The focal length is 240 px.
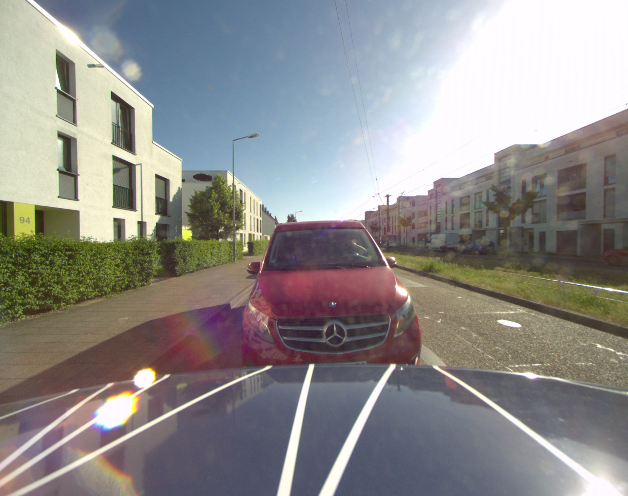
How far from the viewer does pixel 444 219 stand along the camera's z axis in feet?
147

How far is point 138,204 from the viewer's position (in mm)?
12358

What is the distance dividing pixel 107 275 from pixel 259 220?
36793 mm

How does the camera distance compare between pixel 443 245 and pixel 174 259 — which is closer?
pixel 174 259

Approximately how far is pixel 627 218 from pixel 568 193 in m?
5.22

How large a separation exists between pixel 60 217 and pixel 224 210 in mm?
8651

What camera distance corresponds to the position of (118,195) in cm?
1122

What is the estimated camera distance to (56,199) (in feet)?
27.3

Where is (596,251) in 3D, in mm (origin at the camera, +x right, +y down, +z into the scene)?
(23185, 253, 19931)

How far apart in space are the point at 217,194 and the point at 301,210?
41216 millimetres

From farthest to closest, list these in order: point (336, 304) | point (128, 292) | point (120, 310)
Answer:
point (128, 292), point (120, 310), point (336, 304)

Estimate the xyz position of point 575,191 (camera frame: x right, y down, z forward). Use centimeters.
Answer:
(2486, -540, 2306)

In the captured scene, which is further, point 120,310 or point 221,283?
point 221,283

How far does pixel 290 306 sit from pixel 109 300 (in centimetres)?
661

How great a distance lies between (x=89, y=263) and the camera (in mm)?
5684

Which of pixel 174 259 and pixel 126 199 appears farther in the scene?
pixel 126 199

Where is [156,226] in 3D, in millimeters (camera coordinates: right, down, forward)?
(-9332, -1267, 14179)

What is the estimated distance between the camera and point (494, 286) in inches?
293

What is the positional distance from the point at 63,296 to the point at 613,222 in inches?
1182

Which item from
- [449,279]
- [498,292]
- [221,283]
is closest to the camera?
[498,292]

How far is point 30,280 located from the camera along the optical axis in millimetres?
4434

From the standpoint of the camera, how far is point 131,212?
12.0m

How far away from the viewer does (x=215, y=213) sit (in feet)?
51.9
